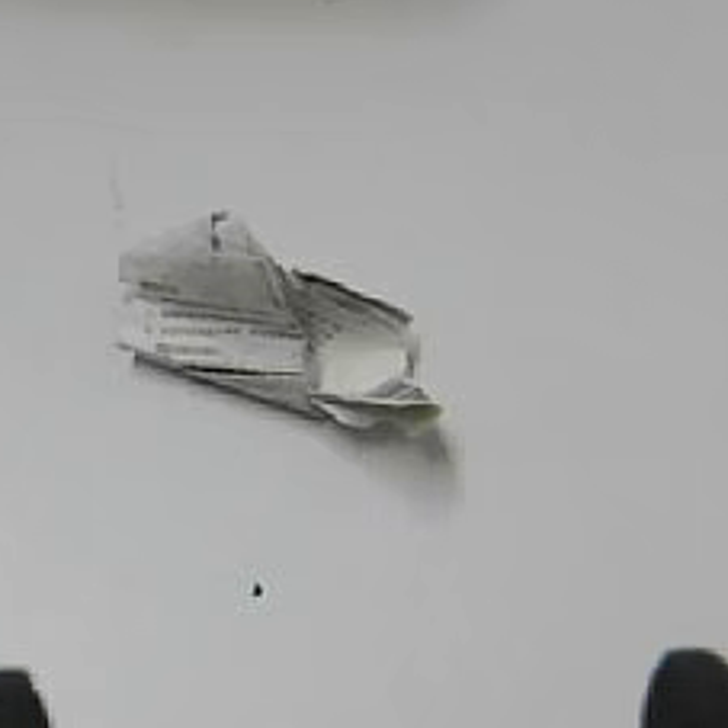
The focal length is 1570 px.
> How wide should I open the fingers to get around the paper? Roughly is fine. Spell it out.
three centimetres
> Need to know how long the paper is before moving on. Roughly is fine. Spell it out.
eight centimetres
